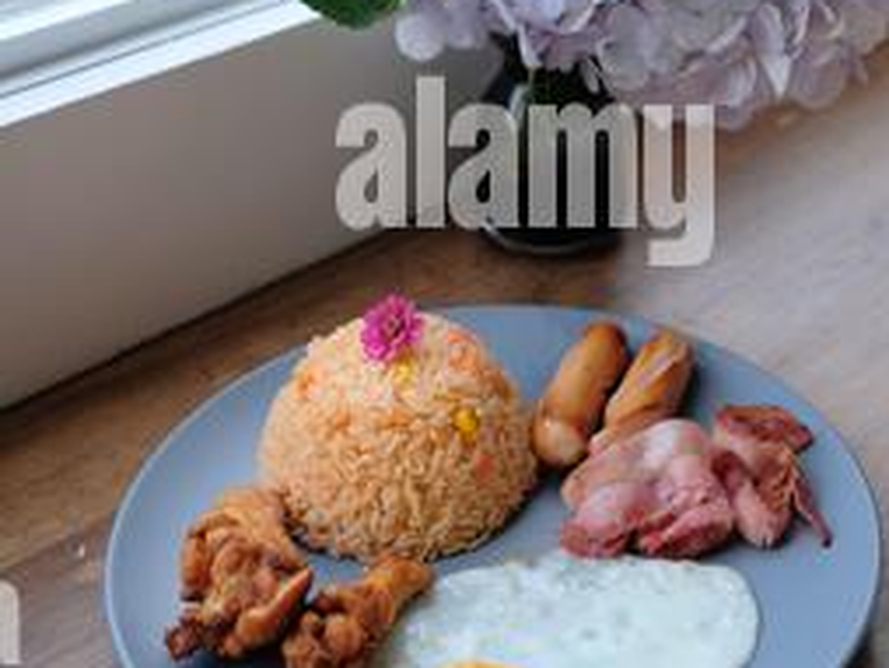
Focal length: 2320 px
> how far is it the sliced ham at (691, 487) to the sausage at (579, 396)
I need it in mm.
69 millimetres.
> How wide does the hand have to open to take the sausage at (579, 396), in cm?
2.1 centimetres.
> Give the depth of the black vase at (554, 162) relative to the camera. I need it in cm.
97.8 centimetres.
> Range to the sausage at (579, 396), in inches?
33.5 inches.
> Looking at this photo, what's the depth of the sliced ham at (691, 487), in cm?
80.0 centimetres.
